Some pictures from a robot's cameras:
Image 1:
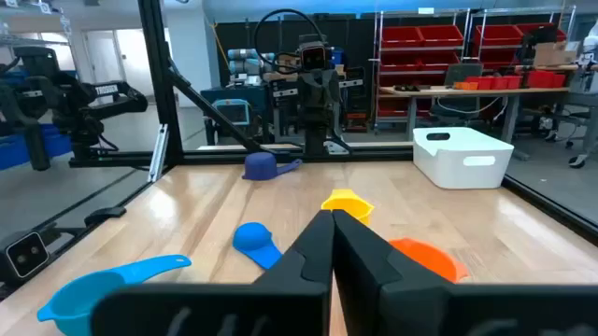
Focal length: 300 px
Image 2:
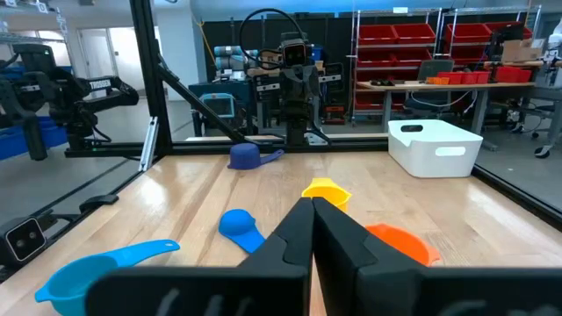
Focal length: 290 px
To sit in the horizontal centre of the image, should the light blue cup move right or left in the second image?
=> Right
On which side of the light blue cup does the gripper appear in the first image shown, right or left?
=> Right
